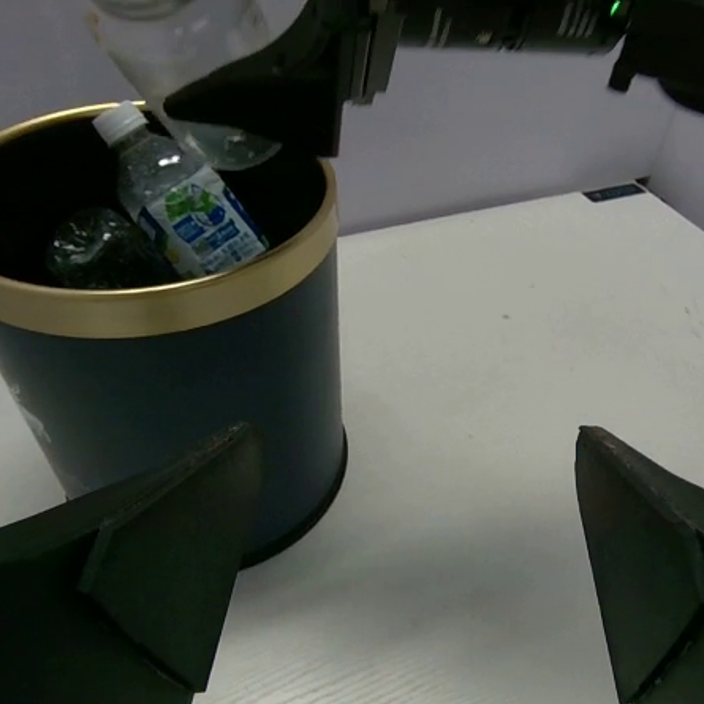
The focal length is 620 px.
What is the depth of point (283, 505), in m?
0.46
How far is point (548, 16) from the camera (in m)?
0.26
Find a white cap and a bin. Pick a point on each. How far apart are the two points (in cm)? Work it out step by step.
White cap: at (121, 119), depth ≈ 41.1 cm
Bin: at (121, 375), depth ≈ 32.2 cm
Gap across the image ≈ 17.7 cm
Depth gap = 41.1 − 32.2 = 8.9 cm
Distance = √(gap across the image² + depth gap²) = √(17.7² + 8.9²) = 19.8 cm
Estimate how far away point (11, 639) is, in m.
0.07
